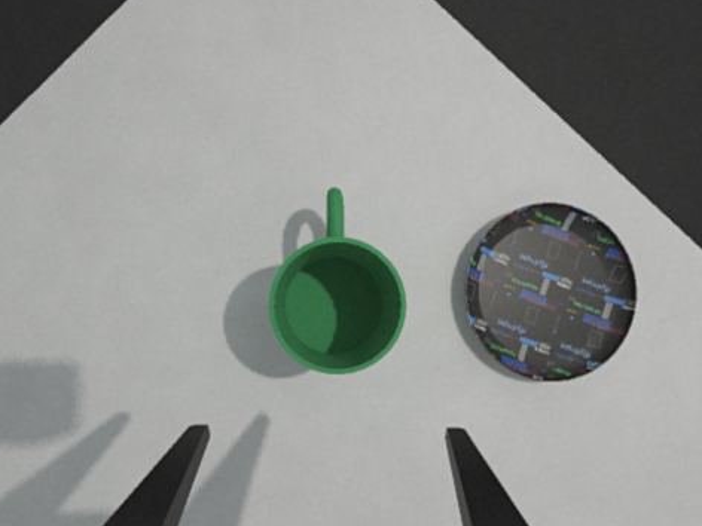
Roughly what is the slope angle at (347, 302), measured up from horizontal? About 0 deg.
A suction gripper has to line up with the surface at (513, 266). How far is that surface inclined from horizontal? About 0 deg.
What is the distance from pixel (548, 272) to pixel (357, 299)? About 149 mm.
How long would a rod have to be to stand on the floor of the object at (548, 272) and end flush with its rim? About 12 mm.
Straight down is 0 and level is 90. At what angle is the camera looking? About 7 deg.
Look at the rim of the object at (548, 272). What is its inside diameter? About 132 mm.
